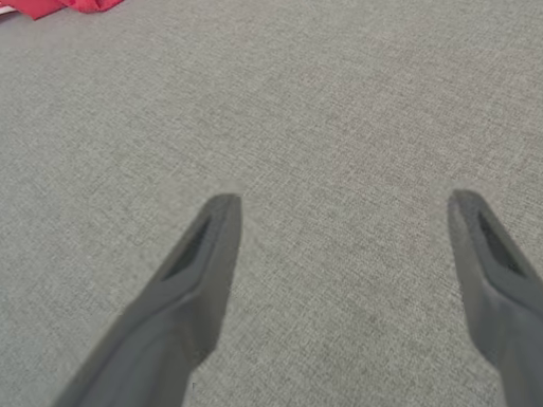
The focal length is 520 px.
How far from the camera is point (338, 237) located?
197 millimetres

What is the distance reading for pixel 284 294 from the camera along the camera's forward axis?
7.61 inches

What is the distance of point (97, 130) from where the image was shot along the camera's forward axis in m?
0.301

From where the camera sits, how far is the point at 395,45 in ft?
0.837

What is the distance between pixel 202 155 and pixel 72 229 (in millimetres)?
70

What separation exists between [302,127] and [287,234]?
0.192 ft

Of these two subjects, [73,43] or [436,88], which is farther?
[73,43]

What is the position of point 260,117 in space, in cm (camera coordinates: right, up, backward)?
(-0.4, 4.2, -25.5)

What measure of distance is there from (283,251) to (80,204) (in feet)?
0.387

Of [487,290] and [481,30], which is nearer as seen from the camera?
[487,290]

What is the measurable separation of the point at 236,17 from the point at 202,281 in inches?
10.53

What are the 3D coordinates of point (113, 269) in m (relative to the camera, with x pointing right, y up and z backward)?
(-0.066, -0.028, -0.237)

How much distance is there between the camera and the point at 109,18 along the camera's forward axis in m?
0.385

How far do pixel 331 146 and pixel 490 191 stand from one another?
73 mm

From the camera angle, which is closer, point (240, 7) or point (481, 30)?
point (481, 30)

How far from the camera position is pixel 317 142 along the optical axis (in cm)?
23.1

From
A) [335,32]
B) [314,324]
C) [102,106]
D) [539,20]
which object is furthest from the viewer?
[102,106]

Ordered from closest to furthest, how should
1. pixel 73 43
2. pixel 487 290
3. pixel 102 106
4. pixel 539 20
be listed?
pixel 487 290
pixel 539 20
pixel 102 106
pixel 73 43

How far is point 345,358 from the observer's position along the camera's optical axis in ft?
0.557

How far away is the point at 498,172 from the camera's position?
0.187 metres

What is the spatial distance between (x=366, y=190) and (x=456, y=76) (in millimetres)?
74

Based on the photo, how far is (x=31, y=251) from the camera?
0.879ft

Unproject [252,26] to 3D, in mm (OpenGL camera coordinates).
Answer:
(-11, 106, -311)
